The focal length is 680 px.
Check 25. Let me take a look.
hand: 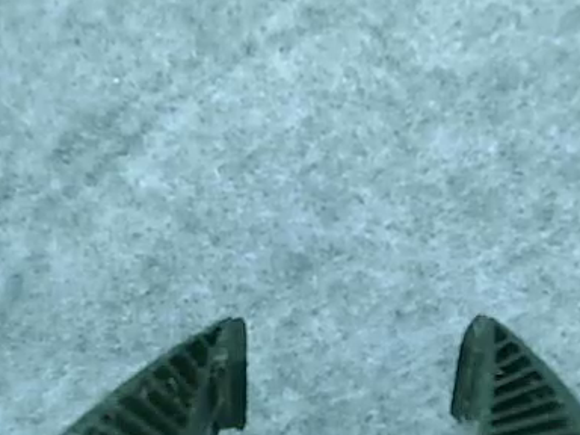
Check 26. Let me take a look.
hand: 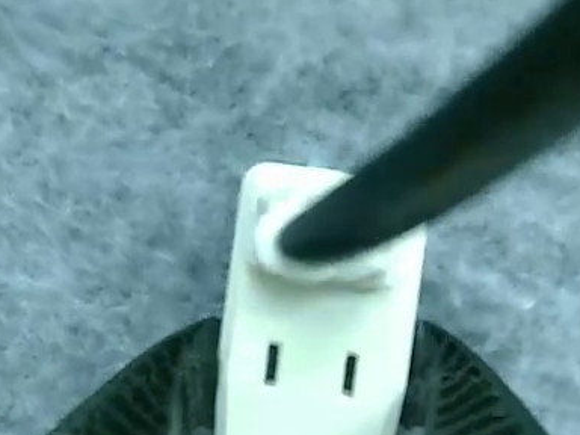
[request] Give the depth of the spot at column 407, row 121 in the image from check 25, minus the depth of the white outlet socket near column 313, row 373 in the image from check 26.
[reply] 3.3 cm
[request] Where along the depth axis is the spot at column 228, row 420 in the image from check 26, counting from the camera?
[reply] 10.4 cm
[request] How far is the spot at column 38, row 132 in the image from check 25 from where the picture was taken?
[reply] 14.7 cm
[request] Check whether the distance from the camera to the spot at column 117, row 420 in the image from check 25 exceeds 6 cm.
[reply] yes
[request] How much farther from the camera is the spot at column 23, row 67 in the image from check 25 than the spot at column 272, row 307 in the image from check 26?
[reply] 4.5 cm
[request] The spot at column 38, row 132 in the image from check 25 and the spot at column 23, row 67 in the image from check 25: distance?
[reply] 1.5 cm
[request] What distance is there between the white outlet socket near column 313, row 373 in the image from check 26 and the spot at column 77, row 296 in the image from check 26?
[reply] 4.9 cm
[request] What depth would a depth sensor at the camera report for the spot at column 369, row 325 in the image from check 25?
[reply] 13.4 cm
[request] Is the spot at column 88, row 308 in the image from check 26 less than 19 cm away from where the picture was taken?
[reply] yes
